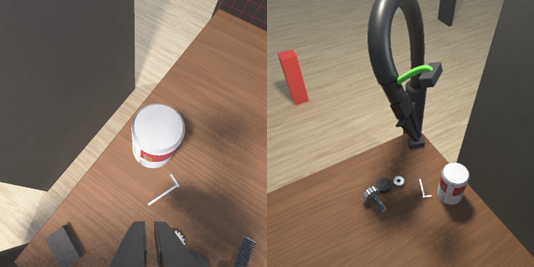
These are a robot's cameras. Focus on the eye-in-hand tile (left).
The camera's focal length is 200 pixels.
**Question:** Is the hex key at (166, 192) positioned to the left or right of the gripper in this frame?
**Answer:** For the hex key at (166, 192), it's right.

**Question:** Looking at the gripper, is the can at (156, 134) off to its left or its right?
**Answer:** The can at (156, 134)? right.

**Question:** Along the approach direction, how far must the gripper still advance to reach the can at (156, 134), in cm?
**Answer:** 10.7 cm along the approach axis.

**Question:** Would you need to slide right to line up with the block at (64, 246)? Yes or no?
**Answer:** No.

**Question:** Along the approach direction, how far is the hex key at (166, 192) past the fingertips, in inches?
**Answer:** I'd say 6.6 in.

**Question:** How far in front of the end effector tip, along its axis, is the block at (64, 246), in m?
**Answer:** Roughly 0.115 m ahead of the tips.

